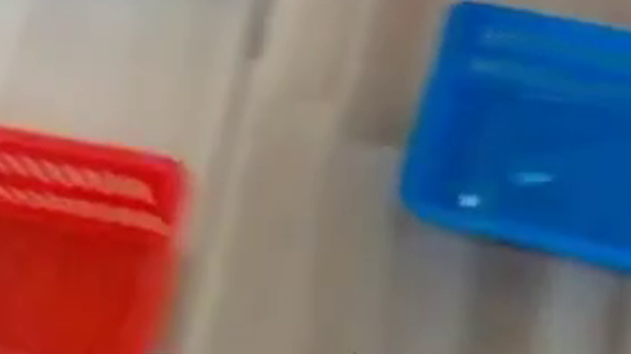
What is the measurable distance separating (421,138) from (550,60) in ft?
0.303

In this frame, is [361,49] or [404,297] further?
[361,49]

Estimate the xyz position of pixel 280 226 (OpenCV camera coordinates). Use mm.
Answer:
(-21, 29, 414)

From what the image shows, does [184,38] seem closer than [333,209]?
No

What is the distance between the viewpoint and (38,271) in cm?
32.8

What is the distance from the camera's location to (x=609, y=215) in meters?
0.414

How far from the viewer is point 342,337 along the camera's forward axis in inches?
15.43

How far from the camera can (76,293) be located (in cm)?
32.4

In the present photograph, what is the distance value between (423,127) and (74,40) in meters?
0.232

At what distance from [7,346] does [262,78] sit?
8.68 inches

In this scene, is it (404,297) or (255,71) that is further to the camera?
(255,71)

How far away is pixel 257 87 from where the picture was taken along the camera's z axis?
445 mm

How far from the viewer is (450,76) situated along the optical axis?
1.366 feet

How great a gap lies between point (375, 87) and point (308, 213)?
8.7 cm

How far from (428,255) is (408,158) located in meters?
0.067

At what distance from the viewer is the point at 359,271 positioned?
405 mm

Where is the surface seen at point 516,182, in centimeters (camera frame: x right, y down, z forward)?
(11.1, 0.4, 42.1)

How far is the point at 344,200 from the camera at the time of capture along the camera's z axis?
41.9 centimetres

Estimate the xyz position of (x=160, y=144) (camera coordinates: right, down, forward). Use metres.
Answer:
(-0.094, -0.019, 0.432)

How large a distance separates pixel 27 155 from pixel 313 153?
0.196 metres

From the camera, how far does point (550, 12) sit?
0.460m
